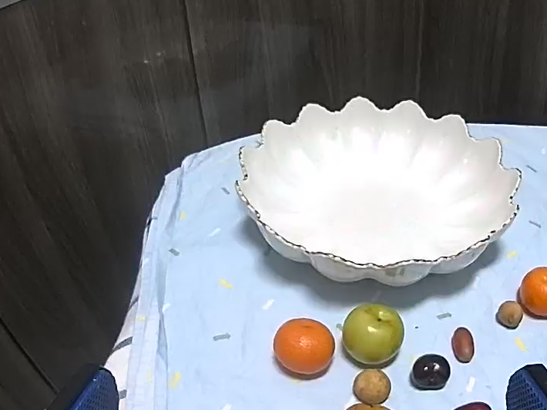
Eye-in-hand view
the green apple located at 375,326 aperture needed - 4.6cm.
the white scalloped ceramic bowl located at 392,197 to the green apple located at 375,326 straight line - 21.0cm.
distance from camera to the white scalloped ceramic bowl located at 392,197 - 51.9cm.
